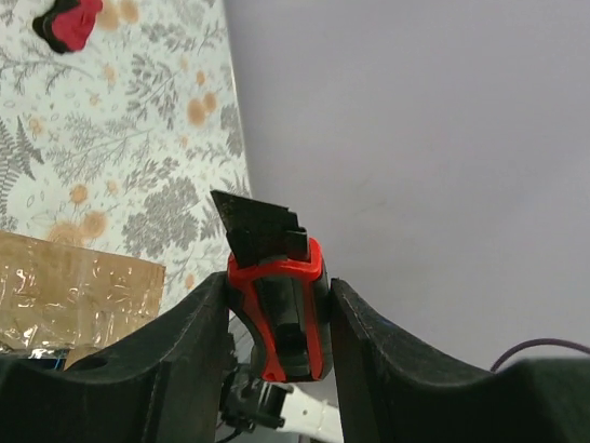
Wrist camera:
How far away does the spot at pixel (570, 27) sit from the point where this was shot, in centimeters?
The camera is 54.9 cm from the spot at pixel (570, 27).

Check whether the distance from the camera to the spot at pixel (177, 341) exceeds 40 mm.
yes

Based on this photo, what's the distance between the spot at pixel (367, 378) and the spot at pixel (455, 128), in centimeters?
62.9 cm or so.

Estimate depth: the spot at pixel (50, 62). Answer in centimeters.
Its depth is about 42.2 cm.

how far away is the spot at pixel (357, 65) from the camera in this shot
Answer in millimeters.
About 669 mm.

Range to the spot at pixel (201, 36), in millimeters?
Close to 634 mm.

